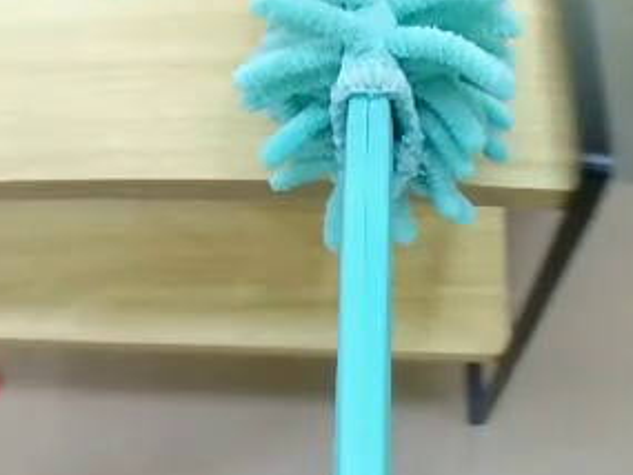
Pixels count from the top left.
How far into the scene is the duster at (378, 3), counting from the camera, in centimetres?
about 17.7 cm

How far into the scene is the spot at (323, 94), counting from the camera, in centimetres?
about 18.7 cm

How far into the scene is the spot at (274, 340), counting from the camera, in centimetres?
about 42.3 cm

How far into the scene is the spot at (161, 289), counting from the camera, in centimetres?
about 44.0 cm

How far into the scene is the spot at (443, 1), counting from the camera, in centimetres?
about 17.5 cm

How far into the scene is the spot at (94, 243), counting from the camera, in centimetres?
about 45.6 cm

